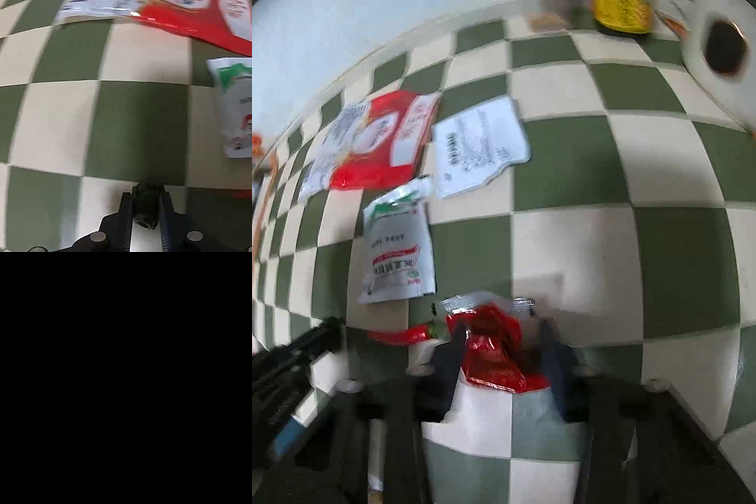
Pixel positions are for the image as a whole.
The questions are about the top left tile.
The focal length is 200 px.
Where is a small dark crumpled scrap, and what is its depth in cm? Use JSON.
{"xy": [147, 209], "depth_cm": 11.5}
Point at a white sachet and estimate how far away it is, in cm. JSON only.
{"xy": [251, 111], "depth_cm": 15.7}
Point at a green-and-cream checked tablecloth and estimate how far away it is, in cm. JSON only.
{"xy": [51, 123], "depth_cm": 16.0}
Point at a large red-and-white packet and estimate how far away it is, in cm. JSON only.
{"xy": [175, 6], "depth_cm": 19.3}
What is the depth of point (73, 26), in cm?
19.0
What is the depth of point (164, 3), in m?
0.193
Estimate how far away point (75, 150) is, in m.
0.154
